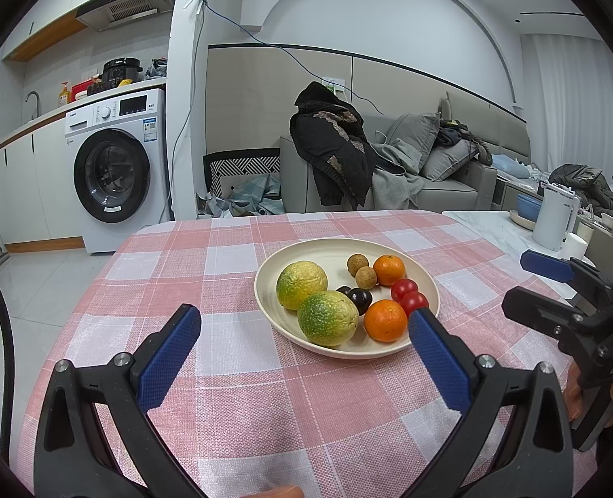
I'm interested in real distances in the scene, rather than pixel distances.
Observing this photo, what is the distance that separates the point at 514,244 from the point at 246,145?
1.605 metres

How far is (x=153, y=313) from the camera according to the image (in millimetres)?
222

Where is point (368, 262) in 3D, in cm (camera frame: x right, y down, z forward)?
(7.4, 1.7, 29.2)

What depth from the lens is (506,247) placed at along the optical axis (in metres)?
0.586

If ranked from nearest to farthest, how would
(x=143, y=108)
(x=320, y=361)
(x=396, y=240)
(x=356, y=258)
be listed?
(x=320, y=361) → (x=356, y=258) → (x=396, y=240) → (x=143, y=108)

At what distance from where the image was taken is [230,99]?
1.368m

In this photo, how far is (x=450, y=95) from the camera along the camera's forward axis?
1.587 meters

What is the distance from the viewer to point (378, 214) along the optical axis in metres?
0.504

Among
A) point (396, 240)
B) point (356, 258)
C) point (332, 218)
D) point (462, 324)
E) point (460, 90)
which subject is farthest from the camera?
point (460, 90)

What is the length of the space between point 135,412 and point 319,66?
1869mm

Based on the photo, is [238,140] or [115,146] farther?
[238,140]

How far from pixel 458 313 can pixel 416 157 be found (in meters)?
1.274

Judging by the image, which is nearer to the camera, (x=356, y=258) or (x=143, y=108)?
(x=356, y=258)

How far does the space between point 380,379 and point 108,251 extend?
145.4 cm

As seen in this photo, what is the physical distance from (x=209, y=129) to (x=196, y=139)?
1.183 feet

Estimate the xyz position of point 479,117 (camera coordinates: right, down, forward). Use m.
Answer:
(1.694, -1.242, 1.726)

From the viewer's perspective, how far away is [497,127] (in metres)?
1.821

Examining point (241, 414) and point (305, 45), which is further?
point (305, 45)

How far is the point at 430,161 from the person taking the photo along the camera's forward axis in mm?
1347

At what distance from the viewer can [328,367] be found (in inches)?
7.46

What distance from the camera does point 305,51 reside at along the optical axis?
4.292 ft

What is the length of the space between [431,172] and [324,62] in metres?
1.050

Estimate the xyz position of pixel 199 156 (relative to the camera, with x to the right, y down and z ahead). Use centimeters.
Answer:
(-61.3, -52.6, 126.4)
